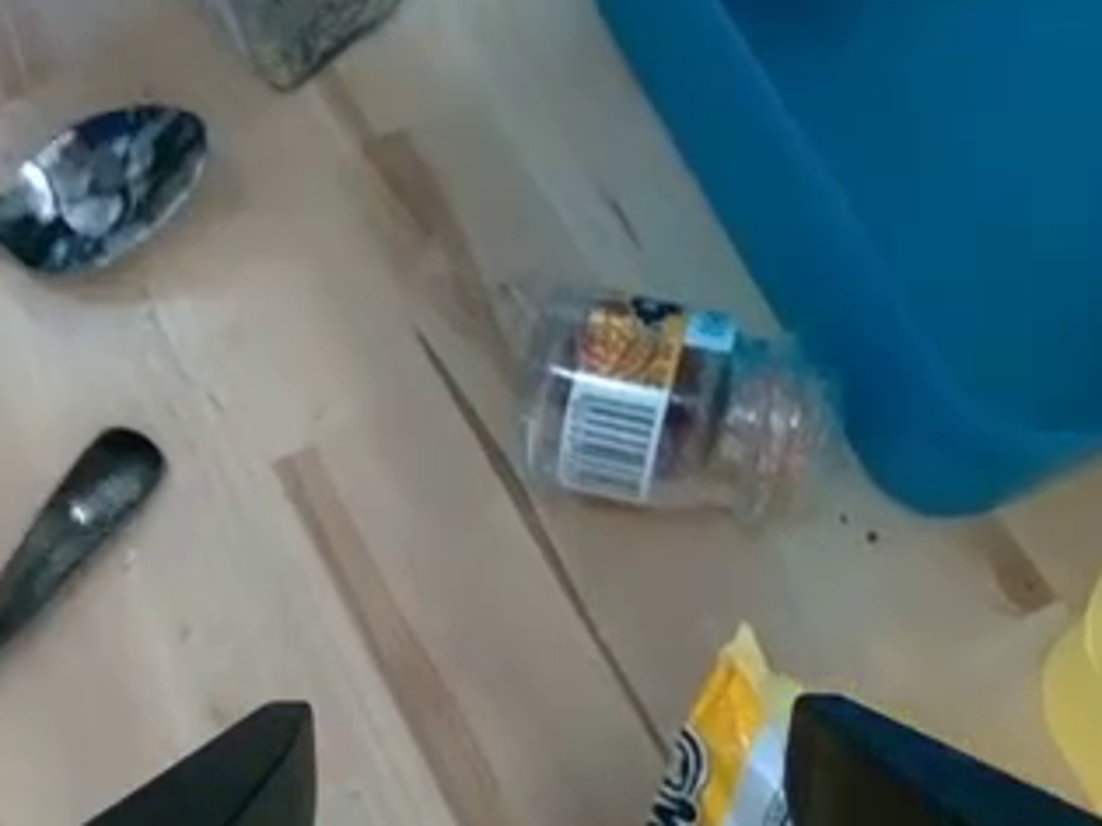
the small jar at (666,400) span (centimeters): 5.9
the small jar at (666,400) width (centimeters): 3.9
